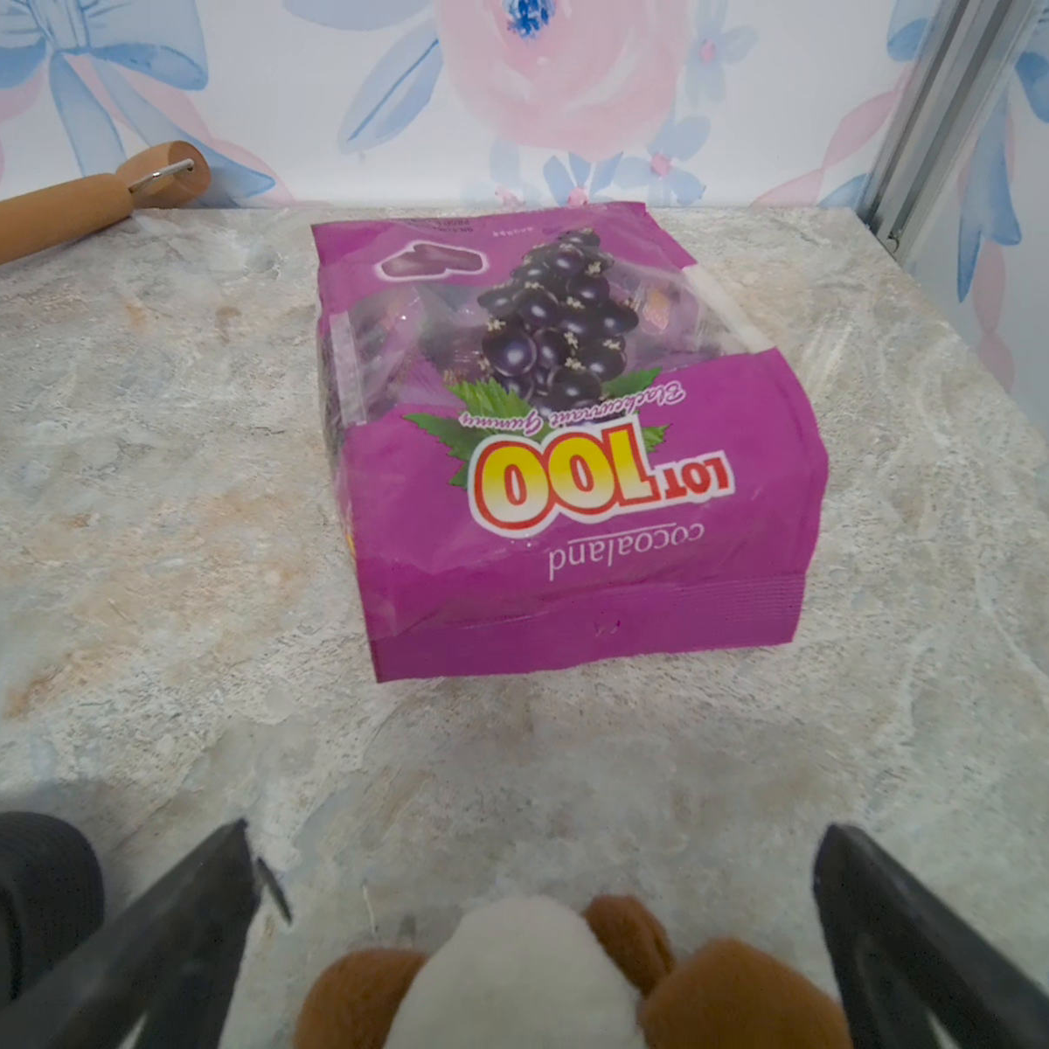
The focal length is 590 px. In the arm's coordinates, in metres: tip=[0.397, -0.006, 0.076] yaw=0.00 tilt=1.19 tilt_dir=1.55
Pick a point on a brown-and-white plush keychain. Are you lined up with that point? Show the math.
Brown-and-white plush keychain: pixel (546, 981)
Spot straight below the gripper: (543, 910)
Offset right in the image ≈ 0.001 m
Offset up in the image ≈ -0.012 m
Image right, in the arm's axes = (cos(yaw), sin(yaw)) = (cos(0.00), sin(0.00)) = (1.000, 0.000)
Image up, in the arm's axes = (-sin(yaw), cos(yaw)) = (0.000, 1.000)
Move = offset right × image right + offset up × image up = 0.001 × (1.000, 0.000) + (-0.012) × (0.000, 1.000) = (0.001, -0.012) m
New position = tip + move = (0.397, -0.006) + (0.001, -0.012) = (0.398, -0.018) m
Distance to move = √(0.001² + (-0.012)²) = 0.012 m
Lined up (within 0.02 m)? 0.012 < 0.02, so yes
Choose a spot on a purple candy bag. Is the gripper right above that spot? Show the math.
Purple candy bag: pixel (564, 436)
Spot straight below the gripper: (543, 910)
Offset right in the image ≈ 0.004 m
Offset up in the image ≈ 0.098 m
Image right, in the arm's axes = (cos(yaw), sin(yaw)) = (cos(0.00), sin(0.00)) = (1.000, 0.000)
Image up, in the arm's axes = (-sin(yaw), cos(yaw)) = (0.000, 1.000)
Move = offset right × image right + offset up × image up = 0.004 × (1.000, 0.000) + 0.098 × (0.000, 1.000) = (0.004, 0.098) m
New position = tip + move = (0.397, -0.006) + (0.004, 0.098) = (0.401, 0.092) m
Distance to move = √(0.004² + 0.098²) = 0.098 m
Lined up (within 0.02 m)? 0.098 ≥ 0.02, so no
